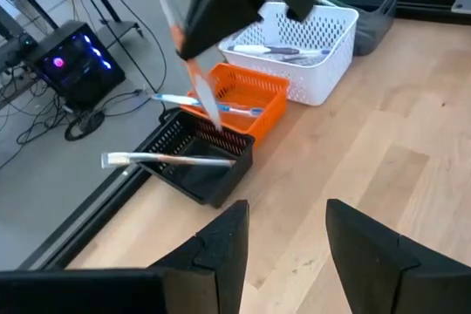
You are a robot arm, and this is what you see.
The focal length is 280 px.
1. How big is the sideways gap from the hand to the brush at (112, 160), and which way? A rough figure will do.
216 millimeters to the left
2. The orange bin at (246, 87) sits on which side of the fingers, left or right?
left
3. how much further does the gripper need to advance to be level with the toothbrush at (171, 97)
A rough figure will do.
around 357 millimeters
4. Where is the toothbrush at (171, 97) left-right relative to the gripper fingers, and how far? A rough figure will do.
151 millimeters to the left
5. Is the black bin at (188, 136) positioned less than 200 millimeters from the arm's fingertips? Answer yes or no.
no
